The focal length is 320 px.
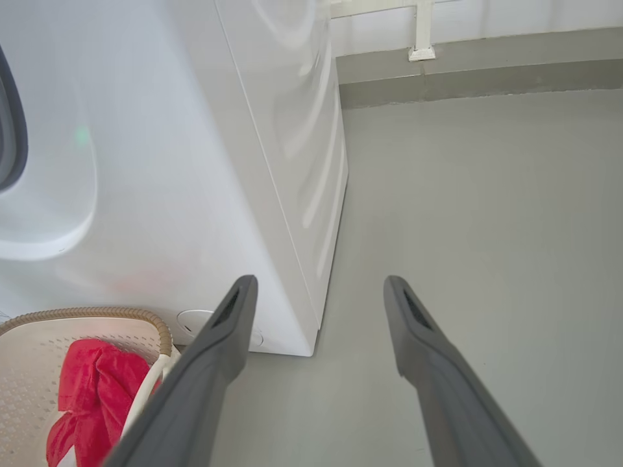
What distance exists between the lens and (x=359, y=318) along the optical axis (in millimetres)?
482

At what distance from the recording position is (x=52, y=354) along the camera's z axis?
44.6 cm

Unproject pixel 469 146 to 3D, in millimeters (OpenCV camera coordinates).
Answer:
(369, -202, 763)

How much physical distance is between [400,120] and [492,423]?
37.27 inches

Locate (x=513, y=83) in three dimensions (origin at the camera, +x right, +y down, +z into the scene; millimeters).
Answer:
(547, -406, 884)

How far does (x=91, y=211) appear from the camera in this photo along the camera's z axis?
27.4 centimetres

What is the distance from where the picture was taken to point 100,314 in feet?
1.28

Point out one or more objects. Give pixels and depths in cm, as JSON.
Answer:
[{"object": "grey gasket", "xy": [6, 130], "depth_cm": 24.9}]

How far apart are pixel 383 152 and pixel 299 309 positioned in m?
0.56

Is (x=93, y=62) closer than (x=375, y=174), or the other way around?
(x=93, y=62)

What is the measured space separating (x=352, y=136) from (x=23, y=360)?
0.83 m

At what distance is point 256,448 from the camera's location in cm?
37.5

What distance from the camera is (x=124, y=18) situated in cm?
16.2

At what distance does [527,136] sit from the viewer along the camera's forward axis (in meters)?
0.75

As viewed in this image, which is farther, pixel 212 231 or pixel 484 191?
pixel 484 191

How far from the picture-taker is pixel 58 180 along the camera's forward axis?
283 millimetres

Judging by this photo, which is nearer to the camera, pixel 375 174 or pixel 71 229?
pixel 71 229

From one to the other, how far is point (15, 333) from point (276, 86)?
1.547ft
